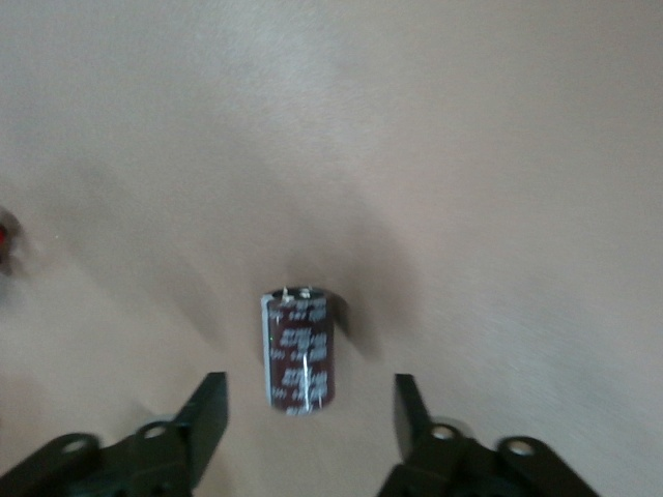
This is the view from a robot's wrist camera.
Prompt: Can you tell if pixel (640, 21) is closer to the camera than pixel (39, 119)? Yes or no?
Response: Yes

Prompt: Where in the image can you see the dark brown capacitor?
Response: (300, 353)

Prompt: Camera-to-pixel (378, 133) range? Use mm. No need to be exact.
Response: 167 millimeters.

